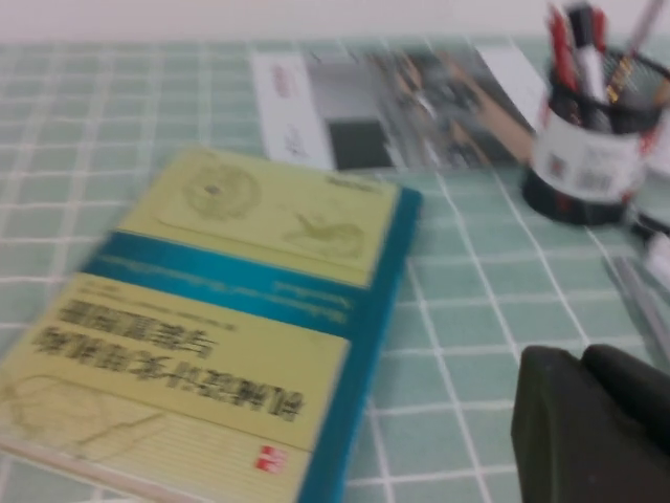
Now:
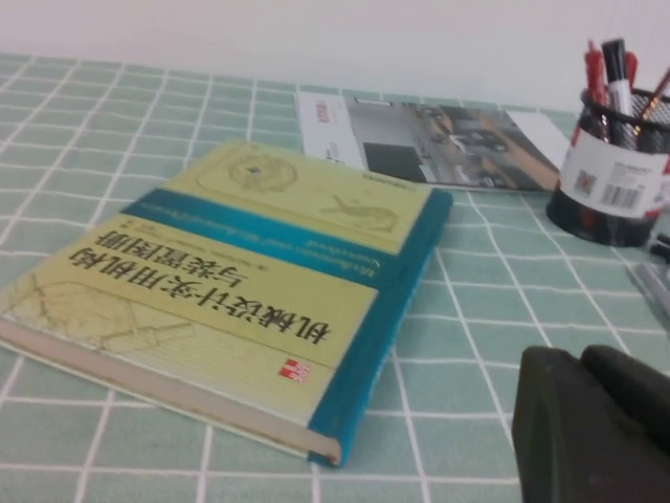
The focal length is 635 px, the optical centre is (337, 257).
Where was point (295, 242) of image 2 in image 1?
[262, 286]
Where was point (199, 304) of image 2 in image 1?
[170, 386]
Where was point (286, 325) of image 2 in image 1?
[259, 401]
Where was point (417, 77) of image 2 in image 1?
[379, 21]
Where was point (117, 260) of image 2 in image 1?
[82, 338]
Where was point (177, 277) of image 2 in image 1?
[145, 352]
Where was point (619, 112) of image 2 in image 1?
[589, 94]
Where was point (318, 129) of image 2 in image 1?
[279, 107]
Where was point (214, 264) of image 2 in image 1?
[181, 330]
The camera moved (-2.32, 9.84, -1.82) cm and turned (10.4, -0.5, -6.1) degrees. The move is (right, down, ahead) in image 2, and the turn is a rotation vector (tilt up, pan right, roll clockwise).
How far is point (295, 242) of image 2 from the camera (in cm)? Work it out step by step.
Same point in image 1: (262, 286)
Lens distortion: small
Corrected for the turn = (262, 286) rotated by (-10.4, 0.5, 6.1) degrees = (257, 395)
Shift in y = 395 - 242 = 153 px
Pixels from centre = 395 - 257 = 138 px
Depth = (focal length × move down - pixels from centre × move ahead) / shift = (635 × 9.84 - 138 × (-1.82)) / 153 = (6248.4 - (-251.16)) / 153 = 6499.56 / 153 = 42.5 cm
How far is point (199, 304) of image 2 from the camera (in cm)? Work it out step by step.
Same point in image 1: (170, 386)
Lens distortion: small
Corrected for the turn = (170, 386) rotated by (-10.4, 0.5, 6.1) degrees = (147, 492)
Shift in y = 492 - 304 = 188 px
Pixels from centre = 492 - 257 = 235 px
Depth = (focal length × move down - pixels from centre × move ahead) / shift = (635 × 9.84 - 235 × (-1.82)) / 188 = (6248.4 - (-427.7)) / 188 = 6676.1 / 188 = 35.5 cm
